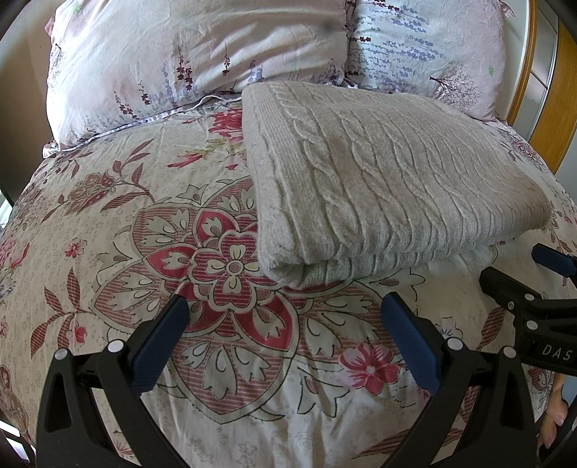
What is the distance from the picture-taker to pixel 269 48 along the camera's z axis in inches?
8.72

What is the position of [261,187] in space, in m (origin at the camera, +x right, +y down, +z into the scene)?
(-0.012, -0.020, 0.098)

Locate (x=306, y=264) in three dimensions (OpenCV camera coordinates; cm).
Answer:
(0.7, 1.2, 9.3)

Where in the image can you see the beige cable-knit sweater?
[393, 183]

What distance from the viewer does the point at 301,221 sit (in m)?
0.085

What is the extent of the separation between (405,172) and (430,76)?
35.0cm

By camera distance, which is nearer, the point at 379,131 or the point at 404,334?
the point at 404,334

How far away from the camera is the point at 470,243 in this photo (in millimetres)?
105

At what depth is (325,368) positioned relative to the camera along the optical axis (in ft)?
0.296

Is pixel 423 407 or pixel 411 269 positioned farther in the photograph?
pixel 411 269

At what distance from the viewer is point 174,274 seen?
0.396ft

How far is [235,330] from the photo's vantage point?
102 millimetres

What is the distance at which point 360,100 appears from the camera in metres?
0.151

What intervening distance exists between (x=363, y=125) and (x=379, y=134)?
1.1cm

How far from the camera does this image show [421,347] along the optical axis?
66 mm

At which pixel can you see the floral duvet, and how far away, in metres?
(145, 228), 0.142 metres

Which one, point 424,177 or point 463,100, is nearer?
point 424,177

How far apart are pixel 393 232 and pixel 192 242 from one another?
0.113 m

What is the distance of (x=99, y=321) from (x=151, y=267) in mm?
52
